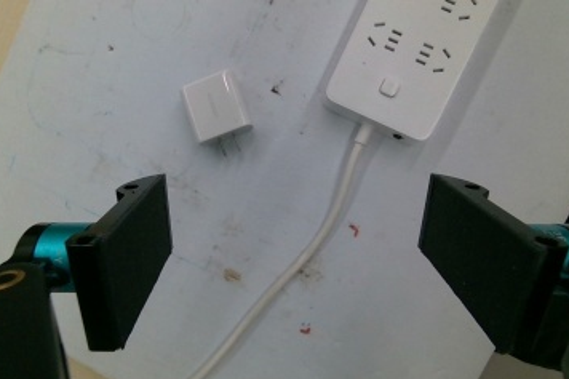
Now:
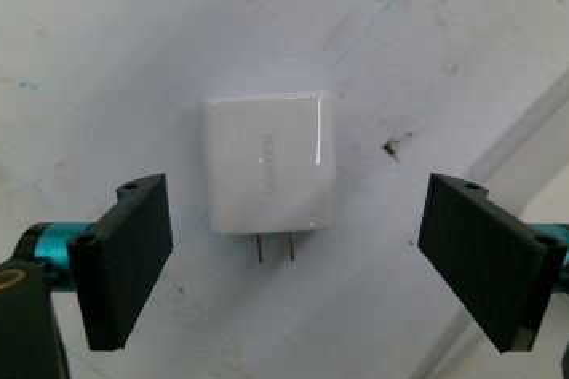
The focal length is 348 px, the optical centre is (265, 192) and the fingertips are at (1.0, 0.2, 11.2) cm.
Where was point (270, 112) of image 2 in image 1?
[206, 85]
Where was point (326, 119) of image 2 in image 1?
[229, 80]
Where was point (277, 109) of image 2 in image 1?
[209, 83]
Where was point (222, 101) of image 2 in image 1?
[187, 86]
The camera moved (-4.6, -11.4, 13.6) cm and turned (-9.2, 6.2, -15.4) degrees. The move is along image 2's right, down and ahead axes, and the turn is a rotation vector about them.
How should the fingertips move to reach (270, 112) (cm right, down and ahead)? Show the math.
In image 1: (206, 85)
Lens distortion: small
Without the rotation = (206, 85) rotated by (9.2, -6.2, 15.4) degrees = (203, -1)
Shift in y = -1 - 112 = -113 px
Pixels from centre = -1 - 192 = -193 px
Depth = (focal length * move down - pixels from centre * move ahead) / shift = (348 * (-11.4) - (-193) * 13.6) / (-113) = (-3967.2 - (-2624.8)) / (-113) = -1342.4 / (-113) = 11.9 cm
Right of the camera = (x - centre x) * depth / focal length = (270 - 265) * 11.9 / 348 = 0.2 cm
Down from the camera = (y - centre y) * depth / focal length = (112 - 192) * 11.9 / 348 = -2.7 cm
From the fingertips = (right, down, depth) - fingertips = (0.2, -2.7, 11.9) - (1.0, 0.2, 11.2) = (-0.8, -2.9, 0.7) cm
Between the fingers? no
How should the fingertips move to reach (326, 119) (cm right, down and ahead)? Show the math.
In image 1: (229, 80)
Lens distortion: small
Without the rotation = (229, 80) rotated by (9.2, -6.2, 15.4) degrees = (229, 2)
Shift in y = 2 - 119 = -117 px
Pixels from centre = 2 - 192 = -190 px
Depth = (focal length * move down - pixels from centre * move ahead) / shift = (348 * (-11.4) - (-190) * 13.6) / (-117) = (-3967.2 - (-2584)) / (-117) = -1383.2 / (-117) = 11.8 cm
Right of the camera = (x - centre x) * depth / focal length = (326 - 265) * 11.8 / 348 = 2.1 cm
Down from the camera = (y - centre y) * depth / focal length = (119 - 192) * 11.8 / 348 = -2.5 cm
From the fingertips = (right, down, depth) - fingertips = (2.1, -2.5, 11.8) - (1.0, 0.2, 11.2) = (1.1, -2.7, 0.6) cm
Between the fingers? no
